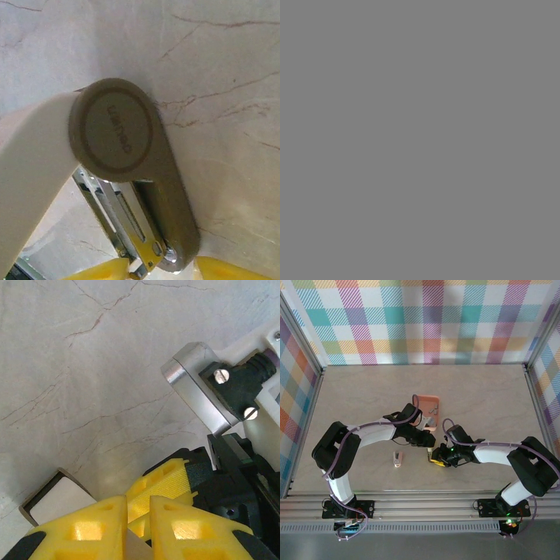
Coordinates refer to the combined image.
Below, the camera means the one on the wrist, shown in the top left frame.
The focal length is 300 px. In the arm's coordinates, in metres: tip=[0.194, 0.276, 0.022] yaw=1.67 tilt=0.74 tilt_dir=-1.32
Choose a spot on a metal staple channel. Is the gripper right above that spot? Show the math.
Metal staple channel: pixel (116, 212)
Where the gripper would land: (167, 267)
Gap right in the picture ≈ -0.013 m
Gap up in the picture ≈ 0.019 m
Picture right, in the arm's axes = (cos(yaw), sin(yaw)) = (cos(1.67), sin(1.67)) = (-0.099, 0.995)
Picture up, in the arm's axes = (-sin(yaw), cos(yaw)) = (-0.995, -0.099)
Move = gap right × picture right + gap up × picture up = -0.013 × (-0.099, 0.995) + 0.019 × (-0.995, -0.099) = (-0.018, -0.015) m
New position = tip + move = (0.194, 0.276) + (-0.018, -0.015) = (0.176, 0.261) m
Length of the move = √((-0.018)² + (-0.015)²) = 0.023 m
Lined up (within 0.02 m)? 0.023 ≥ 0.02, so no
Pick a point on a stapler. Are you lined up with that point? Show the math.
Stapler: pixel (130, 157)
Where the gripper would land: (167, 267)
Gap right in the picture ≈ -0.010 m
Gap up in the picture ≈ 0.037 m
Picture right, in the arm's axes = (cos(yaw), sin(yaw)) = (cos(1.67), sin(1.67)) = (-0.099, 0.995)
Picture up, in the arm's axes = (-sin(yaw), cos(yaw)) = (-0.995, -0.099)
Move = gap right × picture right + gap up × picture up = -0.010 × (-0.099, 0.995) + 0.037 × (-0.995, -0.099) = (-0.036, -0.014) m
New position = tip + move = (0.194, 0.276) + (-0.036, -0.014) = (0.158, 0.262) m
Length of the move = √((-0.036)² + (-0.014)²) = 0.039 m
Lined up (within 0.02 m)? 0.039 ≥ 0.02, so no
